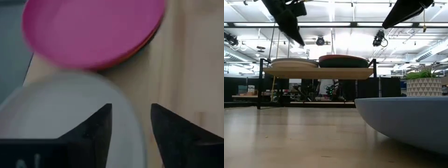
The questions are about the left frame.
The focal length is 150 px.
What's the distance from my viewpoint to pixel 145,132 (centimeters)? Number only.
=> 29.4
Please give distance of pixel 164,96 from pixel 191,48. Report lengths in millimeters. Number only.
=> 126
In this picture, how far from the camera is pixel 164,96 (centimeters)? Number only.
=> 30.6
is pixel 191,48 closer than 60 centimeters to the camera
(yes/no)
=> yes
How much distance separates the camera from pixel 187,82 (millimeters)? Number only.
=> 304
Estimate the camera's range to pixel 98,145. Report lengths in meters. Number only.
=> 0.065
